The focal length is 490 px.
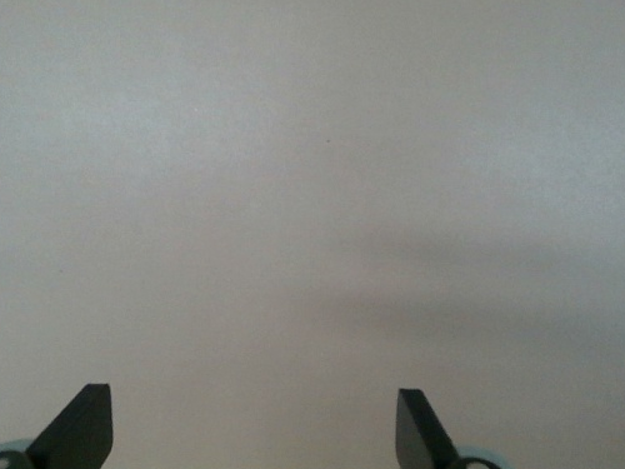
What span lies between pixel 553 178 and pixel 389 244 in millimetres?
216

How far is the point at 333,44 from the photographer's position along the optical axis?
58.4 cm

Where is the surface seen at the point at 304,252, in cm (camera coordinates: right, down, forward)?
(-1.1, 2.2, 61.4)

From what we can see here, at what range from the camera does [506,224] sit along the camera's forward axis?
0.616 m

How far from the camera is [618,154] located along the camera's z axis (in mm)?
608

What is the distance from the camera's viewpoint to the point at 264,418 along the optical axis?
2.099 feet

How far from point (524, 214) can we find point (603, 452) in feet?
1.102

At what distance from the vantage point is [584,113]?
601 millimetres

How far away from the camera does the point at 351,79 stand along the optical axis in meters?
0.590

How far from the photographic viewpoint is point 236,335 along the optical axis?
625mm

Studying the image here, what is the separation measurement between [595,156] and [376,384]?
392mm

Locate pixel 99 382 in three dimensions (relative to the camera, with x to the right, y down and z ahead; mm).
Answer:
(-284, 197, 628)

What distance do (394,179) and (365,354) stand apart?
22.7cm

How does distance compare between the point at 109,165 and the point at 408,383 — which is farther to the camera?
the point at 408,383

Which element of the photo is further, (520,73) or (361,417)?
(361,417)

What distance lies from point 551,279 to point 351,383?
286 millimetres

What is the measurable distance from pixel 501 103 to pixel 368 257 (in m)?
0.247

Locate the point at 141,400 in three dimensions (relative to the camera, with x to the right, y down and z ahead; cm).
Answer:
(-22.8, 22.2, 63.3)

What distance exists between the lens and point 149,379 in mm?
630

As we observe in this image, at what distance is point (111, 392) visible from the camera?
630 millimetres
